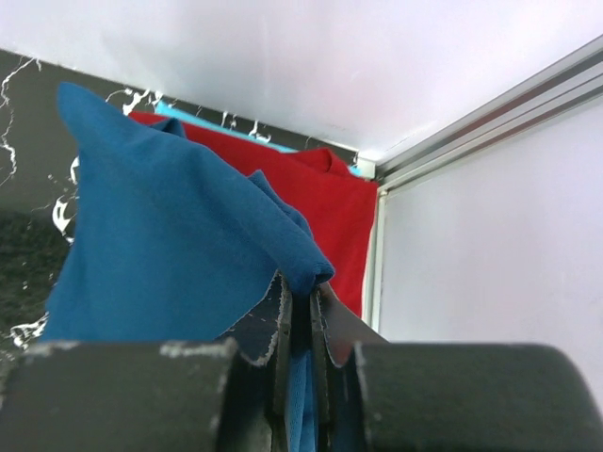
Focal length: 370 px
Need the farther of pixel (486, 89) and pixel (552, 262) from the camera.
Pixel (486, 89)

Please tell me the depth of pixel (77, 61) as seen from the camera.
32.3 cm

Pixel (316, 83) is how far from pixel (552, 262)?
22.9 cm

